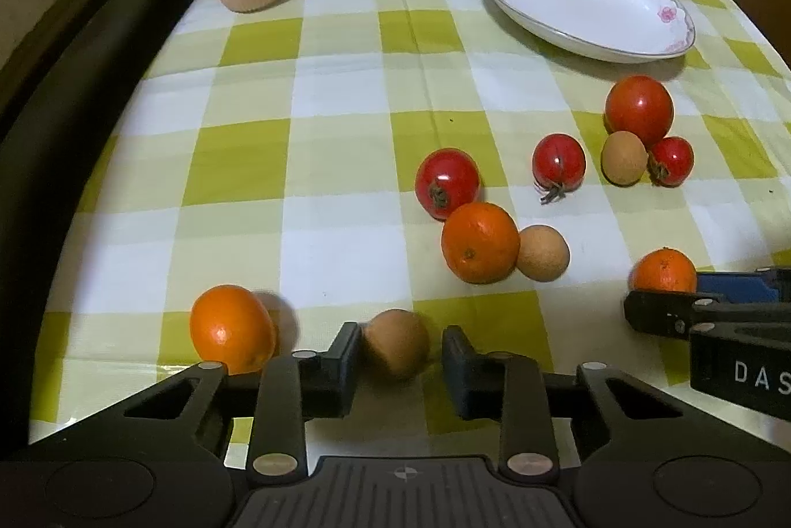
1. which way does the brown ball need to move to get to the empty plate at 586,6? left or right?
1: right
2: left
1
2. Would a robot that picked up the brown ball and carried it to the empty plate at 586,6 need to move it farther from the camera or closer to the camera?
1: farther
2: closer
1
3. To bring the brown ball over to the empty plate at 586,6, does the robot need to move it down or up in the image?
1: down
2: up
2
4. Do you think the brown ball is too wide for the gripper fingers if they open to 0.01 m?
1: Yes
2: No
1
